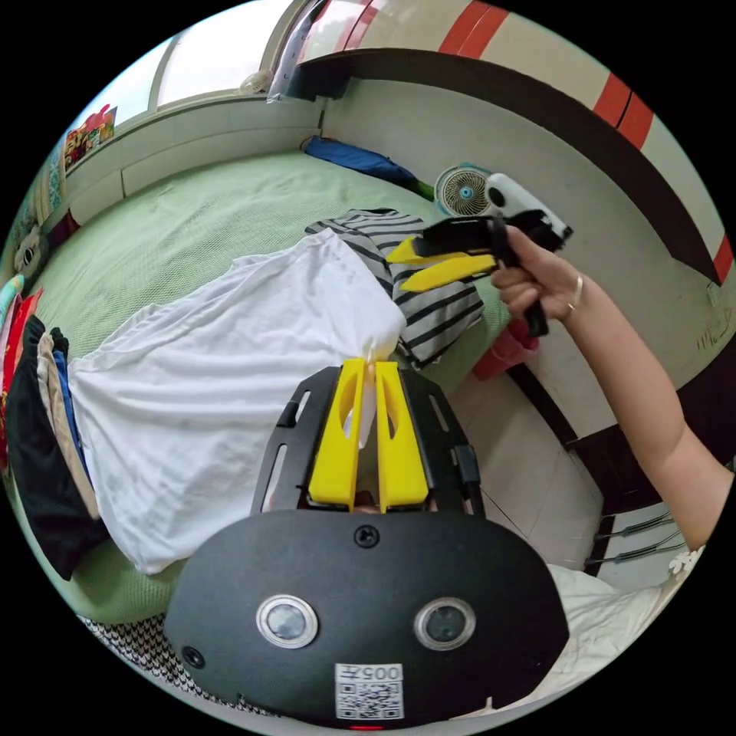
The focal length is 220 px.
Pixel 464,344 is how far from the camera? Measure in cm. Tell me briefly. Estimated at 38.4 cm.
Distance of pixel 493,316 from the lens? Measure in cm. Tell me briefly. I'd say 45.1 cm.
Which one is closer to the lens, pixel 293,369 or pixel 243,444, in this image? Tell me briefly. The nearer one is pixel 243,444.
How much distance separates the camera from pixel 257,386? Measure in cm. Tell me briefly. Pixel 257,386 sits about 24.8 cm away.
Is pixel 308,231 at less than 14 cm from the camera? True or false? false
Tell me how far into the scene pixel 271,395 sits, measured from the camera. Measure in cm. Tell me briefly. It's 24.8 cm away.
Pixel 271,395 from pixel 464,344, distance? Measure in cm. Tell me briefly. Roughly 33.8 cm in a straight line.
